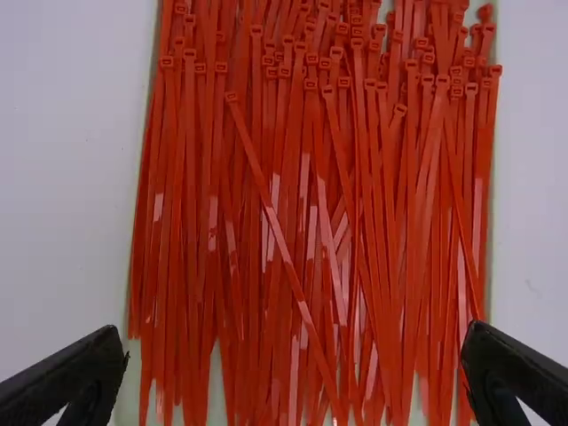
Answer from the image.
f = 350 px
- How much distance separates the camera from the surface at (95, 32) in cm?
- Approximately 25 centimetres.
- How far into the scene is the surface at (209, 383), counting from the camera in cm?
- 24 centimetres, roughly.
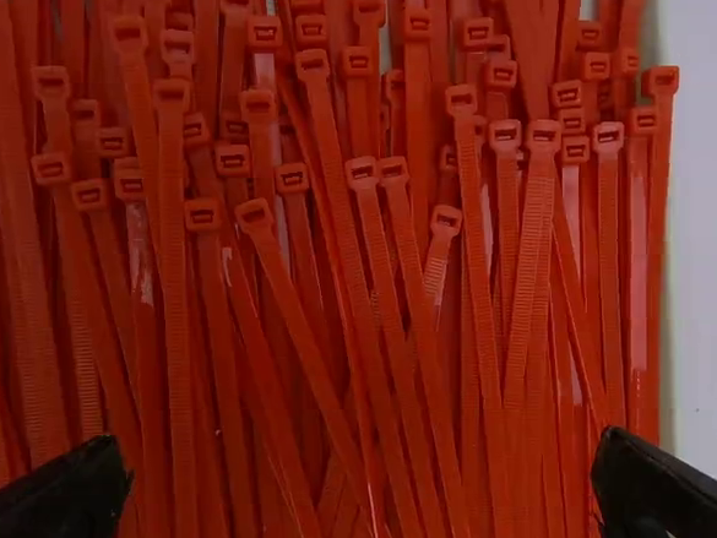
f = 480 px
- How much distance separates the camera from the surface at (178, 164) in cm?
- Approximately 13 centimetres.
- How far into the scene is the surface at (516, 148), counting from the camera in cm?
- 14 centimetres, roughly.
